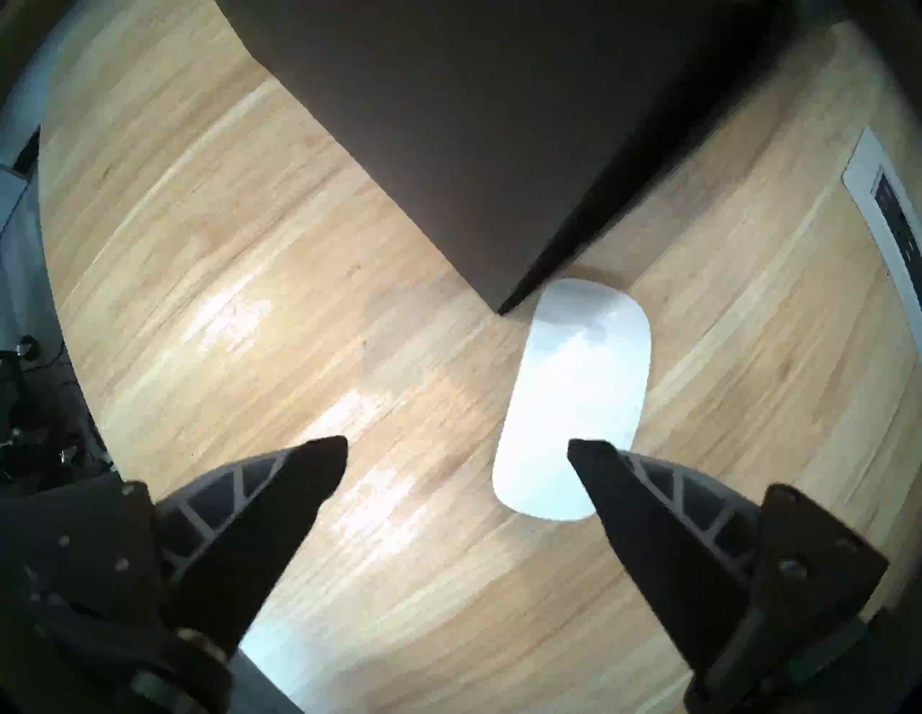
In the real world, how long is the mouse located at [574, 398]? 4.4 in or so.
Do you know how wide the mouse located at [574, 398] is? It's about 2.3 in across.
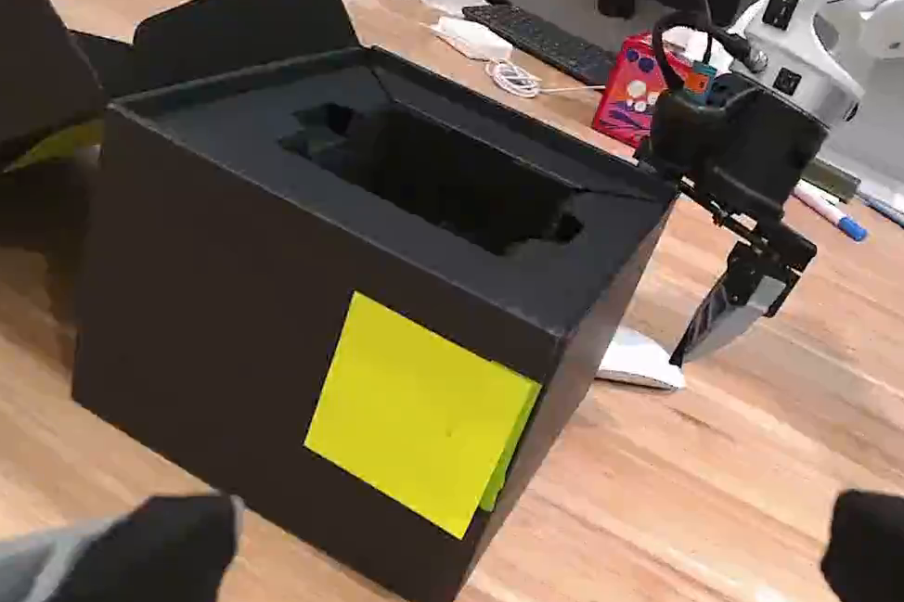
Do you know how wide the yellow-green sticky note located at [424, 432] is? It's about 3.2 in across.
